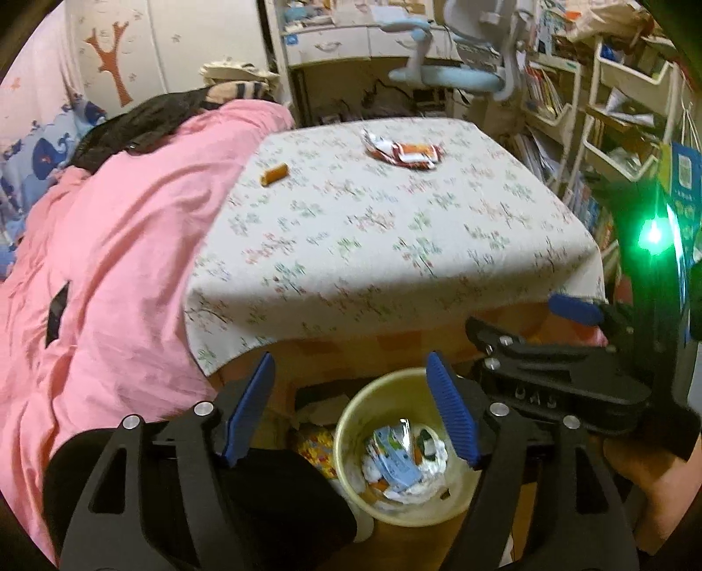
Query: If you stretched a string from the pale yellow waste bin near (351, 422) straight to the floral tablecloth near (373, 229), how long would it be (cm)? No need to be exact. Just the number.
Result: 25
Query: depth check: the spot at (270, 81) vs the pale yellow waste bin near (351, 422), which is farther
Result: spot at (270, 81)
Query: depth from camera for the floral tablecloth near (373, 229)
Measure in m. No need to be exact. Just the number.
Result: 0.28
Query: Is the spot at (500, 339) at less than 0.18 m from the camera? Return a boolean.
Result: True
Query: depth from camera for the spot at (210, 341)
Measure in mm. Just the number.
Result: 259
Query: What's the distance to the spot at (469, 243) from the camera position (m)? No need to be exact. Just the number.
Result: 0.25
